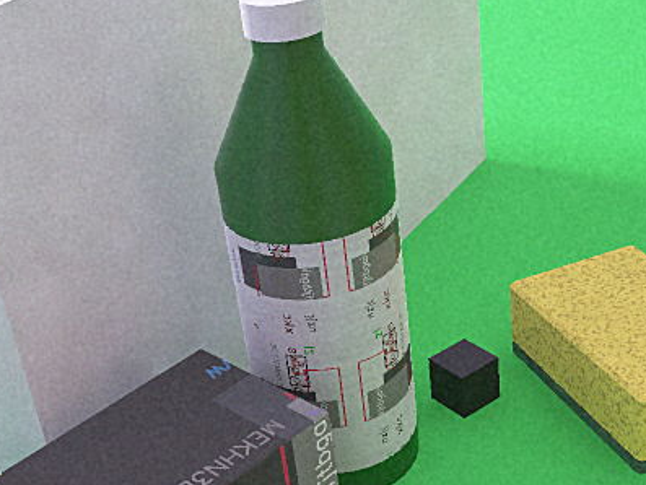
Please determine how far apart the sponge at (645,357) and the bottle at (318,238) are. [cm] 15.5 cm
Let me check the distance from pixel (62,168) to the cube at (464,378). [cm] 19.9 cm
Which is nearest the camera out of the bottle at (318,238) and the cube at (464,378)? The bottle
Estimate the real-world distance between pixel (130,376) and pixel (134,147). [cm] 9.5 cm
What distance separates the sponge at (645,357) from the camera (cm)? 46.1 cm
